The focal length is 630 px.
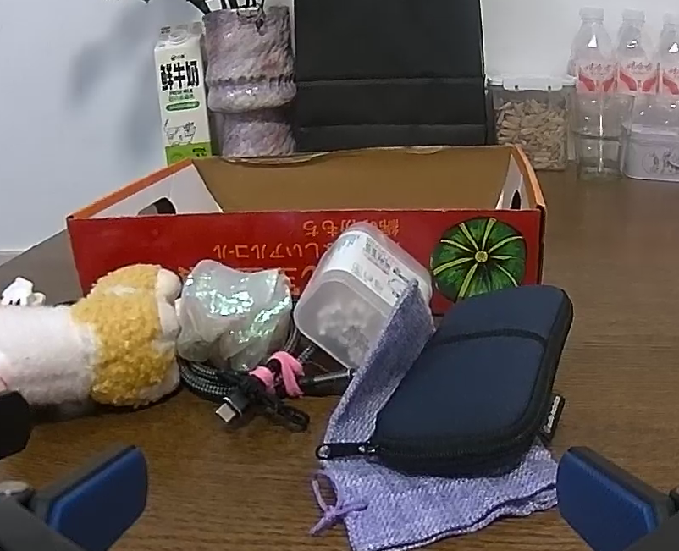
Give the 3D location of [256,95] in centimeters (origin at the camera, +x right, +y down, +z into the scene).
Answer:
(-11.6, -25.1, 84.9)

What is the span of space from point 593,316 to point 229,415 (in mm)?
239

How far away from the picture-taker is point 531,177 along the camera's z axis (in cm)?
43.9

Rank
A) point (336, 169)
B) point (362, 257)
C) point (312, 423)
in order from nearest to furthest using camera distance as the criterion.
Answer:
point (312, 423)
point (362, 257)
point (336, 169)

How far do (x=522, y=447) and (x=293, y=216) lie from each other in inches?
8.45

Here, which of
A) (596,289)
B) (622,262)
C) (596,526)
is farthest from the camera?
(622,262)

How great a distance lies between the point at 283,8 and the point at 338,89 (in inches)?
5.95

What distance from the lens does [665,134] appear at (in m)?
0.716

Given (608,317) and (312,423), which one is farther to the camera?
(608,317)

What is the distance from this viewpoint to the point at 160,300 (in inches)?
12.72

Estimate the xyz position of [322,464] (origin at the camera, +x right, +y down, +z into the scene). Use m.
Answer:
(-0.007, 0.078, 0.253)

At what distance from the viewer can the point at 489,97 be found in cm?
78.8

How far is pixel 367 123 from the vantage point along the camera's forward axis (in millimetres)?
832

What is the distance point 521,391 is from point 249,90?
705 millimetres

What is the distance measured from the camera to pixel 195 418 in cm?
31.0

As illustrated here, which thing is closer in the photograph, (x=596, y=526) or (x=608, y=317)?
(x=596, y=526)

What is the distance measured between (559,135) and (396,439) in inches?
25.46

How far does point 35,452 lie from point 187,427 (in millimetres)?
83

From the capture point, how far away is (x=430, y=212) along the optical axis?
374 millimetres

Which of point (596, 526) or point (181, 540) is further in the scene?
point (181, 540)

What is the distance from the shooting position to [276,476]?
261 millimetres

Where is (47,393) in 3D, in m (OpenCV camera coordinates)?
(-0.149, 0.059, 0.294)

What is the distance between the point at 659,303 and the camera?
39.3 cm
